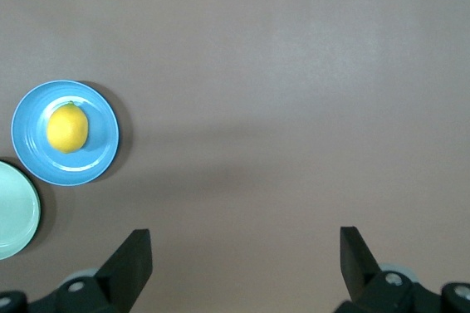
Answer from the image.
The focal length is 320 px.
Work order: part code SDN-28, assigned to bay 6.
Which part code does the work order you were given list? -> Part code SDN-28
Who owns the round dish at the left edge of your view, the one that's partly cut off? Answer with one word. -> Unknown
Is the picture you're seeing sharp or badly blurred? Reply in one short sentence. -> The picture is fairly sharp, with no bad blur.
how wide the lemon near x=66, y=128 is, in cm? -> 7.7 centimetres
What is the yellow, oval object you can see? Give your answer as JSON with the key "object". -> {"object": "lemon"}
